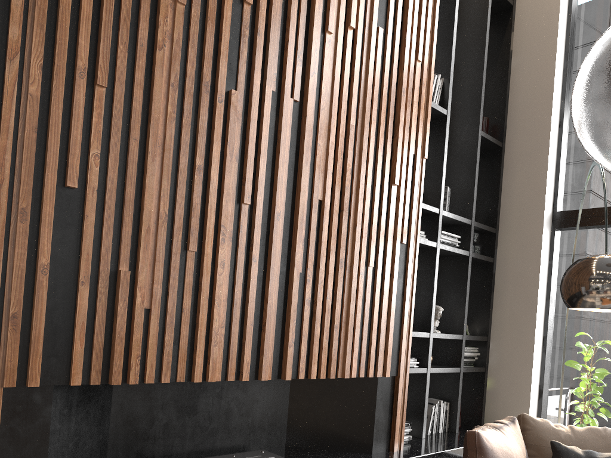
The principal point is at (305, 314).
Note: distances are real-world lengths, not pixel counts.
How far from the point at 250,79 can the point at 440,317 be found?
2.85m

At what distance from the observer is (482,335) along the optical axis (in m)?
4.98

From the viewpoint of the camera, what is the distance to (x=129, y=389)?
2891 millimetres

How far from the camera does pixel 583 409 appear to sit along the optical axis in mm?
4563

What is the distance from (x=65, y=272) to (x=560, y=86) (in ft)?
15.1

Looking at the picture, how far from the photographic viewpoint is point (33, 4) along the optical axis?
207 cm

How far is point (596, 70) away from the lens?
0.69 meters

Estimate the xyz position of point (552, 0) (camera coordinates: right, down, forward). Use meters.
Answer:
(2.24, -2.83, 4.72)

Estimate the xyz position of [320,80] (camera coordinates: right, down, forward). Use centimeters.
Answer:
(9, -140, 313)

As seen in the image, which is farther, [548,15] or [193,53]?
[548,15]

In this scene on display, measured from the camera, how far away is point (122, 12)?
2.30 meters

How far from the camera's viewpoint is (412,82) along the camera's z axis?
12.1 ft

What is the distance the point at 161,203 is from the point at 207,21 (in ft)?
3.13

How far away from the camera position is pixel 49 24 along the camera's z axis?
6.96 ft

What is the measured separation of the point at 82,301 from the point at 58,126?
72 centimetres

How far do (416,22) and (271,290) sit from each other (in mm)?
2297

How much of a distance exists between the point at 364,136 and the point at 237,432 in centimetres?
209

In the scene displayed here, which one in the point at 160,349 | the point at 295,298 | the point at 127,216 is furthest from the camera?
the point at 295,298

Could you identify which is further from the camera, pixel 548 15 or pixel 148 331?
pixel 548 15

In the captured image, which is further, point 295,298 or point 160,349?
point 295,298

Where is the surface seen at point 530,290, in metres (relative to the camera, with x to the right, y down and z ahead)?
(2.02, -0.22, 4.71)

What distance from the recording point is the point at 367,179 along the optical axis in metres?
3.44

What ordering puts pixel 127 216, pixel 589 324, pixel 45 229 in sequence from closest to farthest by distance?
pixel 45 229 < pixel 127 216 < pixel 589 324
